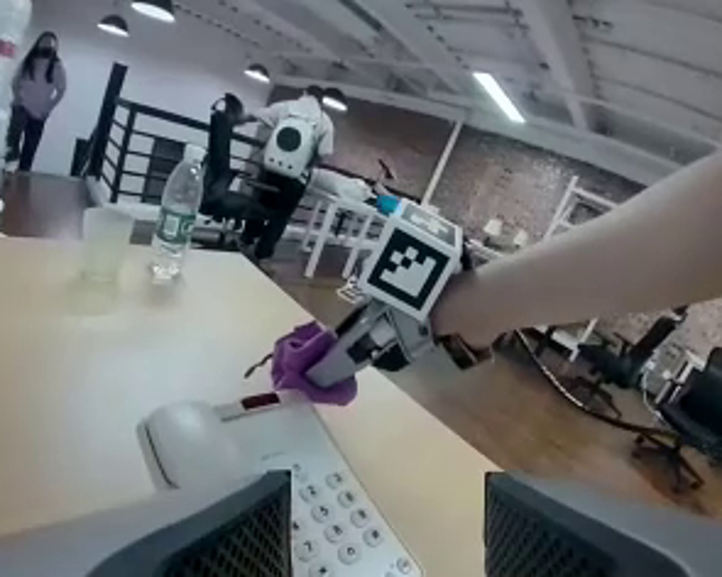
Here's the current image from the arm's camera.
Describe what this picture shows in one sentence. A hand-held gripper with a black-and-white marker cube holds a purple item over a pale table with a desk phone, a plastic bottle and a cup, while people stand in the background of a large room.
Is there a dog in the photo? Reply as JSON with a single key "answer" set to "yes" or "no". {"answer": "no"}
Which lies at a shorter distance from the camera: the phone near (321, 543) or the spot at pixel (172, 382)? The phone near (321, 543)
